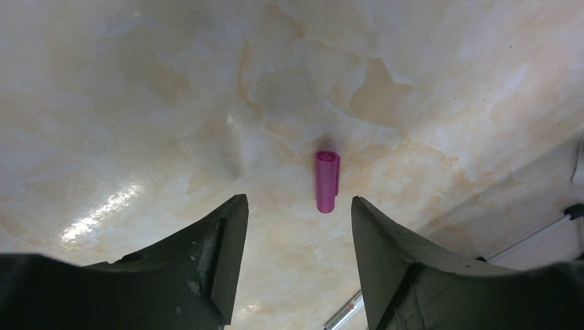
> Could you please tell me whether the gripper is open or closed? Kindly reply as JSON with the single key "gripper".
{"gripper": "open"}
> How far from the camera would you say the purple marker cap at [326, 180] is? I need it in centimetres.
That's 16.0 cm.
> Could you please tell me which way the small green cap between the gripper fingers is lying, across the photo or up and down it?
The small cap is actually purple rather than green, and it lies up and down the photo.
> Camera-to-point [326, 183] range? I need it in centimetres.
It's about 16.2 cm away.
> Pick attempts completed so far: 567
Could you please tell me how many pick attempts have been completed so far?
So far, 567 pick attempts have been completed.
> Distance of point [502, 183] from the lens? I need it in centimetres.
I'd estimate 21.8 cm.
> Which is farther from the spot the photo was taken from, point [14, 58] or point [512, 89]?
Point [512, 89] is the farther one.
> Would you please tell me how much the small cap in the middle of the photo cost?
I'm afraid I can't tell what the cap cost from a photo.
